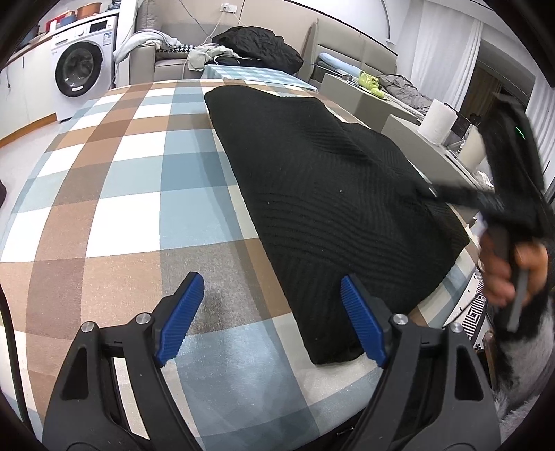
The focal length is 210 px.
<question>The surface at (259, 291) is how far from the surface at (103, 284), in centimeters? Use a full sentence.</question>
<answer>The straight-line distance between the surface at (103, 284) and the surface at (259, 291) is 12.3 centimeters.</answer>
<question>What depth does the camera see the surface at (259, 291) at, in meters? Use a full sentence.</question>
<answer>The surface at (259, 291) sits 0.154 meters from the camera.</answer>
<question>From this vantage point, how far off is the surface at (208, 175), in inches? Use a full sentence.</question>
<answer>The surface at (208, 175) appears at a camera distance of 9.0 inches.</answer>
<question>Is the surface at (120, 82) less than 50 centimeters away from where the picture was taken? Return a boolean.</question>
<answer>false</answer>
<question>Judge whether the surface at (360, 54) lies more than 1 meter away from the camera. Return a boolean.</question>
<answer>true</answer>
